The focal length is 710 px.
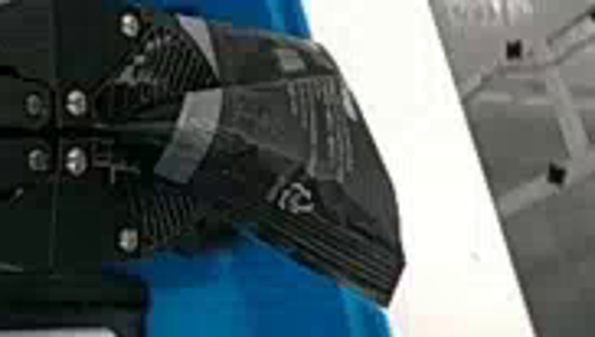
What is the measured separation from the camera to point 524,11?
2.081m

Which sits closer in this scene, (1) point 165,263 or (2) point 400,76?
(1) point 165,263

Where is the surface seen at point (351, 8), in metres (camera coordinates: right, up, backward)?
(0.038, 0.112, -0.493)

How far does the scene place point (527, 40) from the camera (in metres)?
2.028

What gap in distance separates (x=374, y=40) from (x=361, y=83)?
0.041m

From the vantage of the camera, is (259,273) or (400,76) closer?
(259,273)

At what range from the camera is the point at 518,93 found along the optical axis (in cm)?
187.7

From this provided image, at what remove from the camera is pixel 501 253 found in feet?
1.560

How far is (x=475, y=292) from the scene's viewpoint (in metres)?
0.451

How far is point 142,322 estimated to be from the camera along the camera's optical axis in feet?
1.026

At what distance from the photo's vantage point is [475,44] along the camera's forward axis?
6.183 ft

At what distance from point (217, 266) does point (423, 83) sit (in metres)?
0.218

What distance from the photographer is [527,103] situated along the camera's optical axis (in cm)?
187.7

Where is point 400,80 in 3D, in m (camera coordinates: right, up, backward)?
(0.072, 0.062, -0.490)

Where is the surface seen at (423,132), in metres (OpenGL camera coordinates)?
(0.087, 0.025, -0.483)

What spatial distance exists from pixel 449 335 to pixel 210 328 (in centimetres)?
15.5

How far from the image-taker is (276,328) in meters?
0.343

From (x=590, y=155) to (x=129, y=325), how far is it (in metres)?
1.065

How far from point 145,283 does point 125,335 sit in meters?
0.023

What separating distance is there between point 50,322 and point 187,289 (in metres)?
0.072
